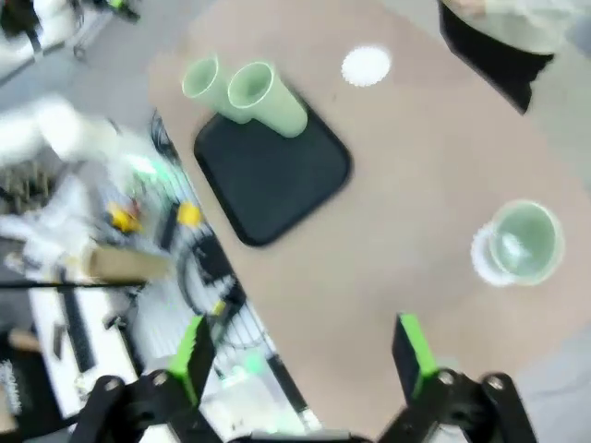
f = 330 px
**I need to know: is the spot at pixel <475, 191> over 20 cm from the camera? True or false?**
true

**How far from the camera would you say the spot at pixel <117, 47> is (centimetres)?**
262 cm

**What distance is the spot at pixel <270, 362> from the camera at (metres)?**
0.74 m

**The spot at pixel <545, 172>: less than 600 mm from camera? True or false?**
true

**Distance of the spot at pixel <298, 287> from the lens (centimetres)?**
58 cm

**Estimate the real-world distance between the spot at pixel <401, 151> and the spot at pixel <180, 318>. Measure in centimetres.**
70 cm

